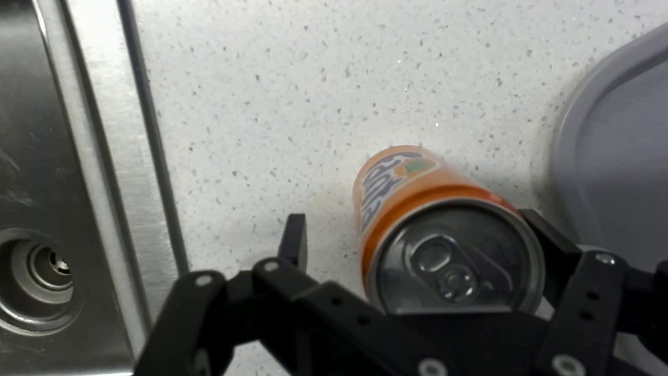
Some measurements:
Question: distance camera the can seen at x=428, y=183
Answer: 12.9 cm.

Question: Need to know if the surface at x=641, y=238 is further from the camera than the surface at x=296, y=242. True or false?
Answer: True.

Question: The surface at x=258, y=83 — depth?
Answer: 20.7 cm.

Question: what is distance of the surface at x=556, y=169 to the camera
Answer: 20.7 cm.

